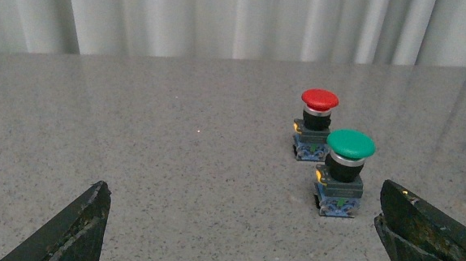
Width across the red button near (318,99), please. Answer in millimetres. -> Approx. 36 mm
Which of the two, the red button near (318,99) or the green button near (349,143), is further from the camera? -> The red button
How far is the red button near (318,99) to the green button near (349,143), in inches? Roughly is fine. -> Approx. 3 in
